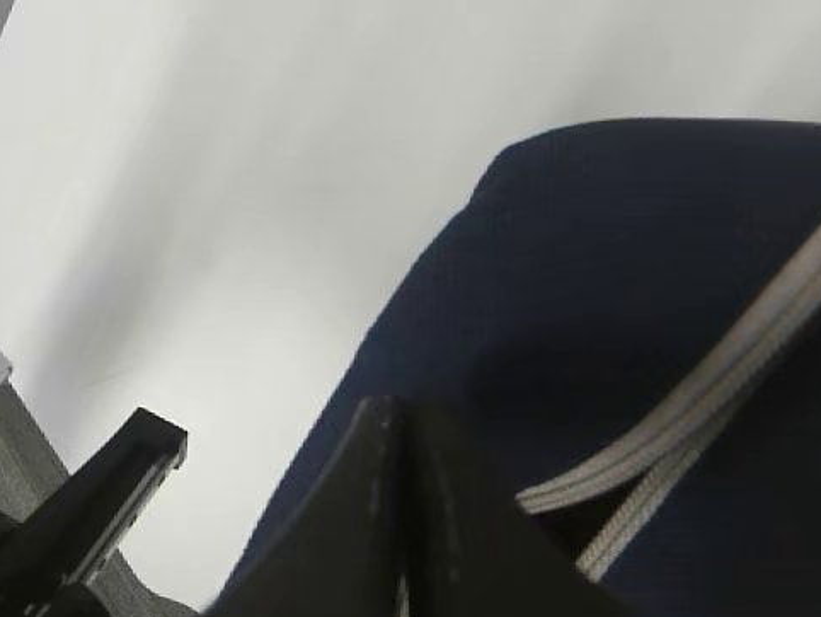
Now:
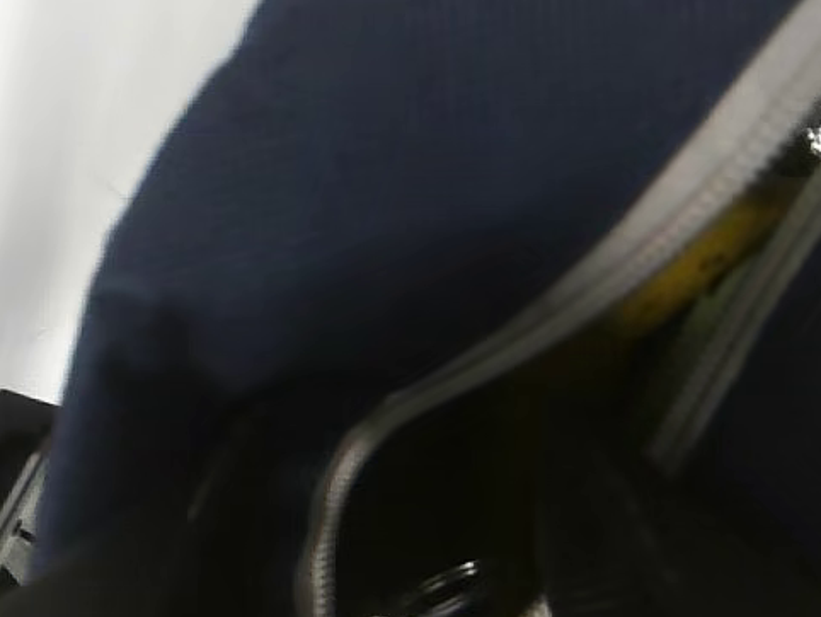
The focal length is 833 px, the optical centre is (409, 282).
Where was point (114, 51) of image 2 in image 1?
[225, 130]
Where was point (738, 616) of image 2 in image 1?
on the gripper
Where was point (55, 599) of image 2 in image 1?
on the gripper
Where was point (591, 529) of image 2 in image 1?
on the gripper
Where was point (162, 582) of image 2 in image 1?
on the gripper
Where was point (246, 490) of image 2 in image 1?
on the gripper
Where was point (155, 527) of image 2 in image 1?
on the gripper
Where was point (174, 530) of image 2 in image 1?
on the gripper
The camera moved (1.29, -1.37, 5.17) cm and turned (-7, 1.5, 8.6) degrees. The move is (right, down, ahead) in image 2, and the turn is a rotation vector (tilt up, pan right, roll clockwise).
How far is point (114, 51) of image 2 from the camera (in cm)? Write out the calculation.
In image 1: (225, 130)
Lens distortion: small
Without the rotation = (225, 130) rotated by (7, -1.5, -8.6) degrees = (167, 53)
Parallax in x = 167 − 114 = 53 px
Pixels from centre = 167 − 409 = -242 px
Depth = (focal length × move right − pixels from centre × move ahead) / parallax = (833 × 1.29 − (-242) × 5.17) / 53 = (1074.57 − (-1251.14)) / 53 = 2325.71 / 53 = 43.9 cm
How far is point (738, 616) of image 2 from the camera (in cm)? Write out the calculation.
In image 1: it moves with the camera, so can't triangulate
Depth ≈ 6.8 cm
